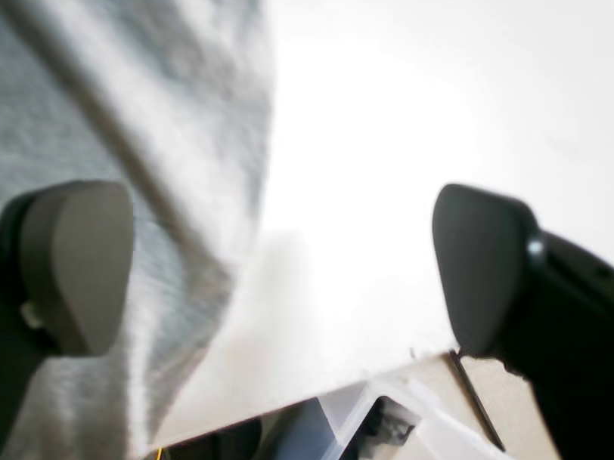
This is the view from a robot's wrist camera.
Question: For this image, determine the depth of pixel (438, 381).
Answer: 943mm

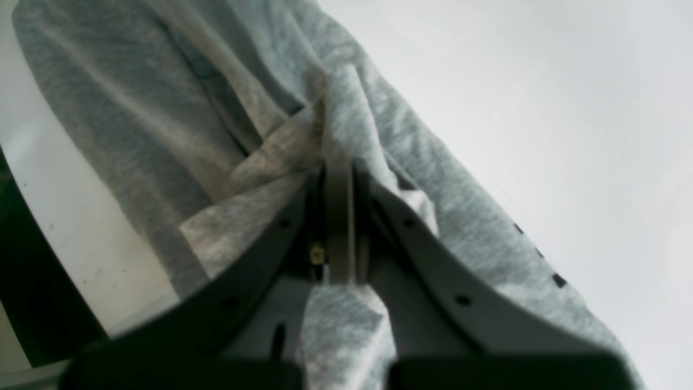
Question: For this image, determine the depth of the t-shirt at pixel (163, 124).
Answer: 205mm

